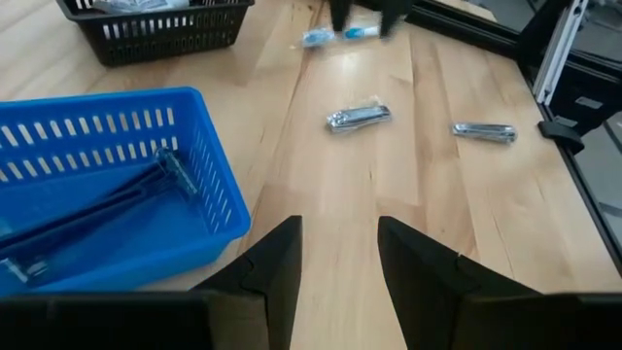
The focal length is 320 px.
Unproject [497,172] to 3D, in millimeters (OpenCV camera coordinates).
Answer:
(195, -6, 332)

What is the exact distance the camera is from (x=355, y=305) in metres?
0.210

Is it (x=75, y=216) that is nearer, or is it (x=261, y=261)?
(x=261, y=261)

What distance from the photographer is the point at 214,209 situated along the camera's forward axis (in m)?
0.200

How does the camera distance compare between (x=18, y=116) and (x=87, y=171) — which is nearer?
(x=18, y=116)

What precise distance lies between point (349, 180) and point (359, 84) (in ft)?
0.473

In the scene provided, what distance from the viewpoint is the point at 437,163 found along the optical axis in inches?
12.44

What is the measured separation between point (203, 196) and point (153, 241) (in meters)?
0.042

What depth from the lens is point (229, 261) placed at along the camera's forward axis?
20.5 centimetres

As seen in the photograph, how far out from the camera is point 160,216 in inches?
8.26

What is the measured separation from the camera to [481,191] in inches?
12.18

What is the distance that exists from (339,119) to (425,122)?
11.0 cm

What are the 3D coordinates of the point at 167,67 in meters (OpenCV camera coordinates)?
(-0.139, -0.105, 0.298)

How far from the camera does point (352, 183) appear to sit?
0.272 meters

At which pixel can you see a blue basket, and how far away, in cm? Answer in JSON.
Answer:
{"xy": [107, 203], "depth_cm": 19.6}

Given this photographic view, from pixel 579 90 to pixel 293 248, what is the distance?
657 mm

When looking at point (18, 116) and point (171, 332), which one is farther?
point (18, 116)

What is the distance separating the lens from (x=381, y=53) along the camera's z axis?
0.418m
